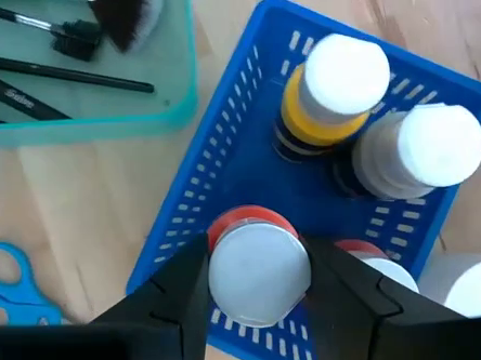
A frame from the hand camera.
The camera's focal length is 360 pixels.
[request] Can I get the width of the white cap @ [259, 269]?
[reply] Approx. 2.5 cm.
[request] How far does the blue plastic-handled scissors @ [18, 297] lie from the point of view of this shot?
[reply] Approx. 21.1 cm.
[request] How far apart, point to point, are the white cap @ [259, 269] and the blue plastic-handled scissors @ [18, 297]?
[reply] Approx. 18.6 cm.
